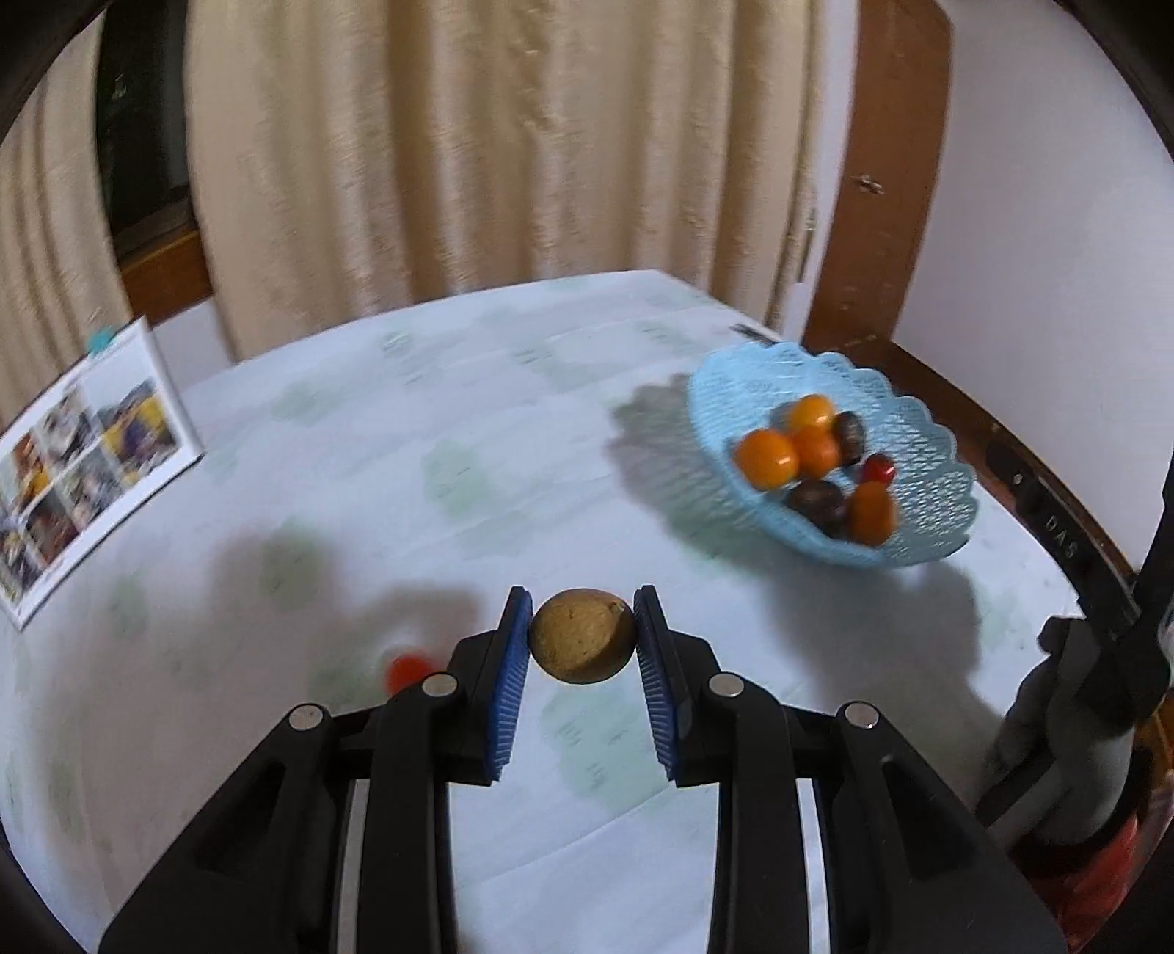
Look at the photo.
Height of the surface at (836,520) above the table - 0.02 metres
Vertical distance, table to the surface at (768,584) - 0.00 metres
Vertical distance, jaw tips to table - 0.09 metres
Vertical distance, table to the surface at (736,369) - 0.04 metres
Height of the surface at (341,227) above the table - 0.10 metres
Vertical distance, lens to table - 0.20 metres
